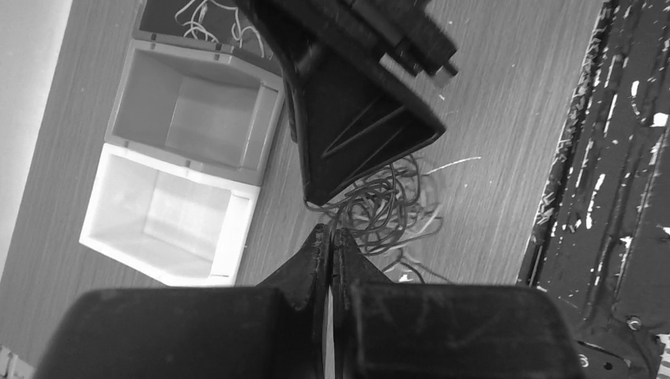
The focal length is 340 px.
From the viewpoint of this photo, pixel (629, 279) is 29.0 cm away.
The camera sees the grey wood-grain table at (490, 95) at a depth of 33.6 cm.
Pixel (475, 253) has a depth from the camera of 33.2 cm.
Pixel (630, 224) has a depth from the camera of 29.3 cm.
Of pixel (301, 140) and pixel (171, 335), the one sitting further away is pixel (301, 140).
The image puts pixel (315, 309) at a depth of 6.7 cm.
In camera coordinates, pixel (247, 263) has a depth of 40.9 cm.
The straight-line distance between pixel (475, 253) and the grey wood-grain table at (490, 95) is 15.6 cm.
